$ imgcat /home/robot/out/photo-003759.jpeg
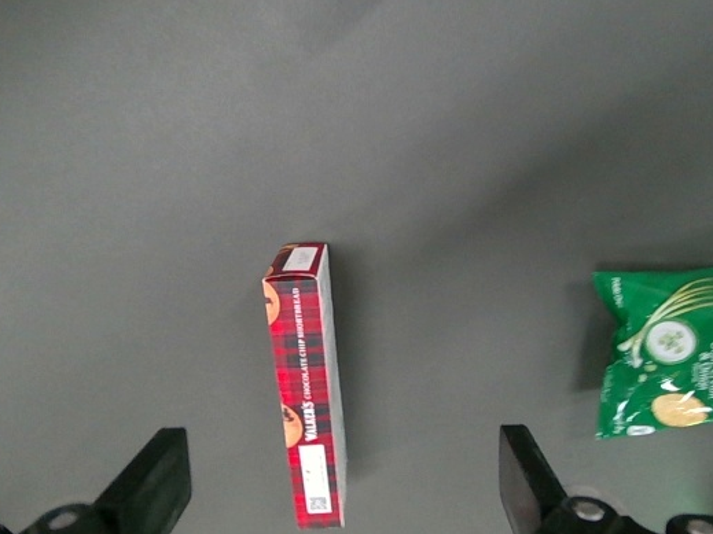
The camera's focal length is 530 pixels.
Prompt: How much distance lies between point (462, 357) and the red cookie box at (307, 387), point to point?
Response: 16.0 cm

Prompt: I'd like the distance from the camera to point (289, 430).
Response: 42.9 cm

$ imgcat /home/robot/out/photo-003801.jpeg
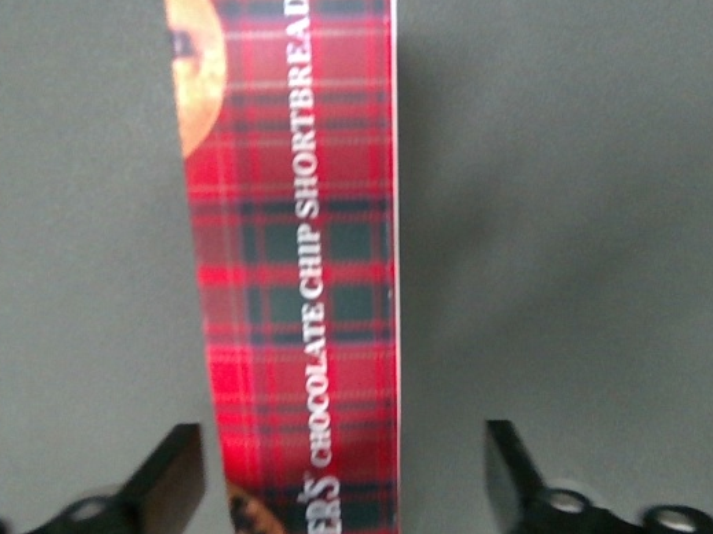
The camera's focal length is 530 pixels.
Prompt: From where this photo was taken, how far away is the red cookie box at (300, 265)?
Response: 10.5 cm

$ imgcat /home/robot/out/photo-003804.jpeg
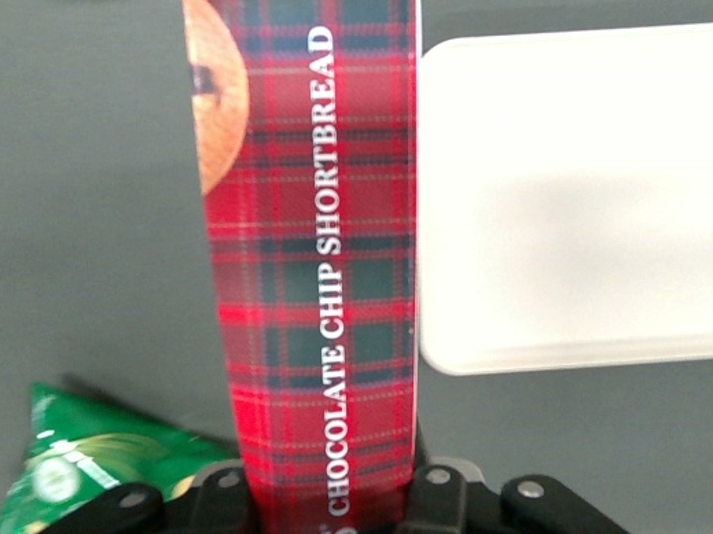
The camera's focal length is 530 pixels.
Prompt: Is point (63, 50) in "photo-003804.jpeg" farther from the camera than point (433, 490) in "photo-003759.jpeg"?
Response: nope

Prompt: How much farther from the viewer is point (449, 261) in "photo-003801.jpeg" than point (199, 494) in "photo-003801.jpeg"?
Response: 4.0 cm

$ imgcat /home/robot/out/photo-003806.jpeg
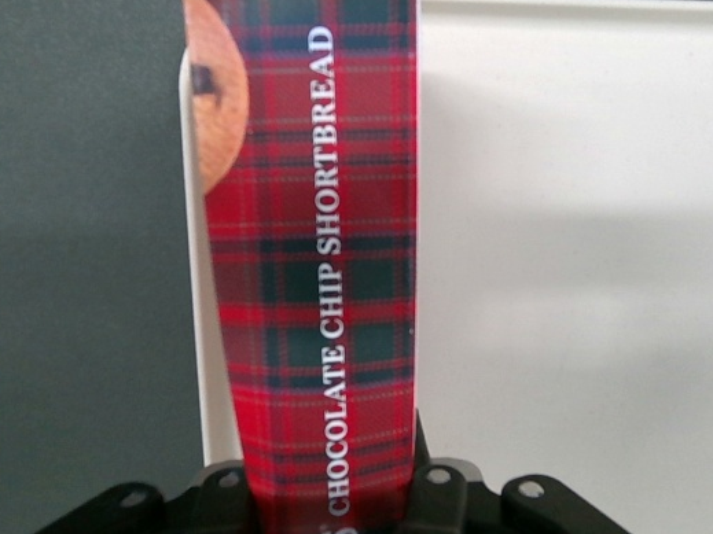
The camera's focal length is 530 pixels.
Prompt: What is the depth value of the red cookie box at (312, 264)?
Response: 10.1 cm

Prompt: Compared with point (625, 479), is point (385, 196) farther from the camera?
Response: nope

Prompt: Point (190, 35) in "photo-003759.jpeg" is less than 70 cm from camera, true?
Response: yep

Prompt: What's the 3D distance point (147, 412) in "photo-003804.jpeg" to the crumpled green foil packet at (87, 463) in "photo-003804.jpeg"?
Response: 6.3 cm

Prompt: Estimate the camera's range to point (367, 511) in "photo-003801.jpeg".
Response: 11.9 cm

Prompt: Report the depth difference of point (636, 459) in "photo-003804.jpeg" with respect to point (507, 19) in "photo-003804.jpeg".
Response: 13.0 cm

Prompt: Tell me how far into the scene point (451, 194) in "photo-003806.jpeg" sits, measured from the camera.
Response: 20.4 cm

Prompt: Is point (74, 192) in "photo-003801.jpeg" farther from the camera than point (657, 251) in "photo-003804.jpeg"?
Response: nope

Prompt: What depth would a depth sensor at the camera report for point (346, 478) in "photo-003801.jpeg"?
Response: 11.7 cm

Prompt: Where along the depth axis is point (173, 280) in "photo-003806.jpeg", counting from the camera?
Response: 21.7 cm

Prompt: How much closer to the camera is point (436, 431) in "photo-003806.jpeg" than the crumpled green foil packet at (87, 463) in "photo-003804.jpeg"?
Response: 20.6 cm

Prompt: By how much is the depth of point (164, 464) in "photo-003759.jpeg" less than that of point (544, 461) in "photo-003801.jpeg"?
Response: 7.4 cm

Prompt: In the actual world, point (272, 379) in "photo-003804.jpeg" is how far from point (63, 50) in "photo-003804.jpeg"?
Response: 37.8 cm

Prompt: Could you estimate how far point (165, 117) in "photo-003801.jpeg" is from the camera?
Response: 18.3 cm

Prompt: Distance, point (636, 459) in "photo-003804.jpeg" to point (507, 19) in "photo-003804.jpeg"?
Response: 41.2 cm

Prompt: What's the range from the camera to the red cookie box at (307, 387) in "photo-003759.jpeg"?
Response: 41.5 cm

